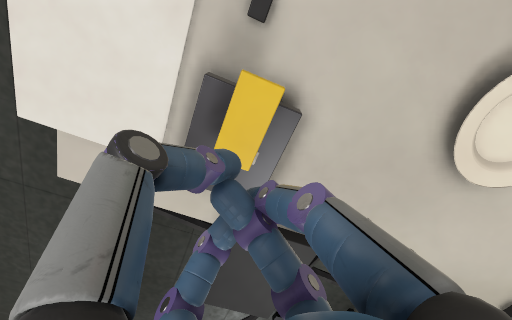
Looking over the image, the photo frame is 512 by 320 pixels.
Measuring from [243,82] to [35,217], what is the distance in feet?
6.12

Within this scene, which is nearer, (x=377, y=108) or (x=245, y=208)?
(x=245, y=208)

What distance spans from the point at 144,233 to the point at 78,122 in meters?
0.35

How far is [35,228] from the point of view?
1.48 meters

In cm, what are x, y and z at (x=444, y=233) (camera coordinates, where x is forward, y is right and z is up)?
(42.0, 34.6, -13.5)

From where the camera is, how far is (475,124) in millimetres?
300

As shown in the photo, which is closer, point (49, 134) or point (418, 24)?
point (418, 24)

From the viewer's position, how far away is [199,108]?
0.29 metres

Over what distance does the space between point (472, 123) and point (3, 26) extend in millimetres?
1563

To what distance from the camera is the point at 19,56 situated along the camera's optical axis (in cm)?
28.7

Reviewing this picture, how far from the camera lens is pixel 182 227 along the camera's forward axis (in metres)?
1.46

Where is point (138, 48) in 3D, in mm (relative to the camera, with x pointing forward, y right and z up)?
(281, -144, 137)

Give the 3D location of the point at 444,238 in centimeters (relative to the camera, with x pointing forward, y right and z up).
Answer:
(42.6, 35.1, -14.6)

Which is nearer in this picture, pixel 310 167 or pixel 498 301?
pixel 310 167

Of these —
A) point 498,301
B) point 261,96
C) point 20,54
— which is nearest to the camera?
point 261,96

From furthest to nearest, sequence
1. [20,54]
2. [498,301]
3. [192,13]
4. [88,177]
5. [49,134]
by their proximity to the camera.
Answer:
[49,134]
[498,301]
[20,54]
[192,13]
[88,177]

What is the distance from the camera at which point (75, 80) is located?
11.80 inches

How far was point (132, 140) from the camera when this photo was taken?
0.285 feet

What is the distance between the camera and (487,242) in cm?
43.0

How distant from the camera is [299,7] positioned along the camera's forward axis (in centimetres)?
26.2

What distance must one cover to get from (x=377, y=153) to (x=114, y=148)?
0.35m

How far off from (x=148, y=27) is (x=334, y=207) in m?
0.30

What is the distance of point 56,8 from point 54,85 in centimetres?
9.3
